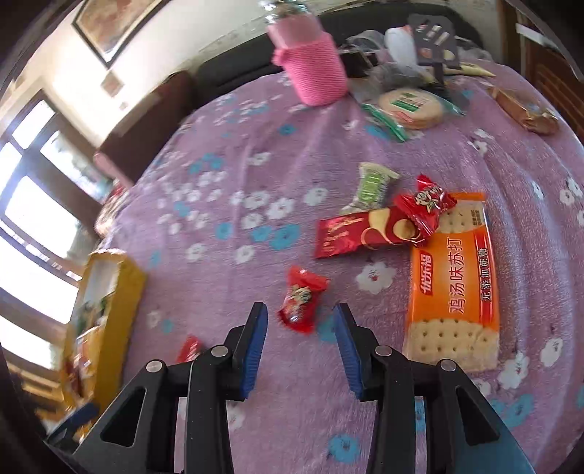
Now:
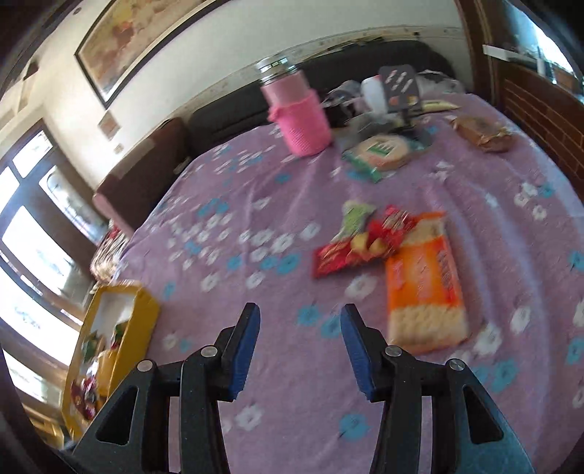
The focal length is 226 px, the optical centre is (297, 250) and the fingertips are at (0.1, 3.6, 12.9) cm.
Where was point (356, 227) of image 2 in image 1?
[374, 198]
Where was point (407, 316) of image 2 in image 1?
[432, 332]
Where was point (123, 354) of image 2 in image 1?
[108, 331]
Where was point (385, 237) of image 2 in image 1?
[415, 218]
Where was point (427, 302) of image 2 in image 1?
[458, 316]
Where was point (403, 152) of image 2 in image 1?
[436, 111]
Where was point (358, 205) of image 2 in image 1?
[378, 169]
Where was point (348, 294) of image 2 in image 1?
[356, 287]
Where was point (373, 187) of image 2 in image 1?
[398, 148]
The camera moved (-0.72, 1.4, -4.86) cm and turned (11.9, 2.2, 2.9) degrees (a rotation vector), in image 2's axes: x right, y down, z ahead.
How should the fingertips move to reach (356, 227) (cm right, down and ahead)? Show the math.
Match in image 1: (374, 198)
Lens distortion: too large to triangulate
Depth ≈ 20.6 cm
Right of the camera ≈ 5.5 cm
Down from the camera ≈ -2.2 cm
Offset = (right, down, depth) − fingertips = (5.5, -2.2, 20.6) − (0.1, 3.6, 12.9) = (5.4, -5.8, 7.7) cm
If I closed now, would that point be between the fingertips? no
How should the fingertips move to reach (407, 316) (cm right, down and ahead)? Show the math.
Match in image 1: (432, 332)
Lens distortion: large, but it has little effect on this depth
With the camera's turn undone = (432, 332) rotated by (-11.9, -2.2, -2.9) degrees = (439, 380)
Shift in y = 380 − 316 = 64 px
Pixels from centre = 380 − 250 = 130 px
Depth = (focal length × move down − pixels from centre × move ahead) ÷ shift = (226 × 1.4 − 130 × (-4.86)) ÷ 64 = (316.4 − (-631.8)) ÷ 64 = 948.2 ÷ 64 = 14.8 cm
Right of the camera ≈ 8.2 cm
Down from the camera ≈ 4.9 cm
Offset = (right, down, depth) − fingertips = (8.2, 4.9, 14.8) − (0.1, 3.6, 12.9) = (8.1, 1.3, 1.9) cm
If I closed now, would that point be between the fingertips? no
